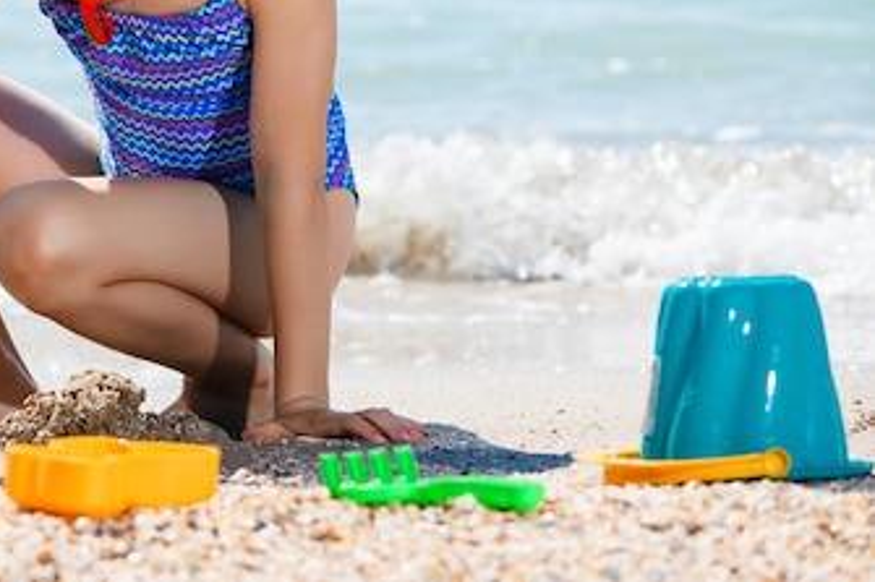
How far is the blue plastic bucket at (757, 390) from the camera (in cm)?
526.2
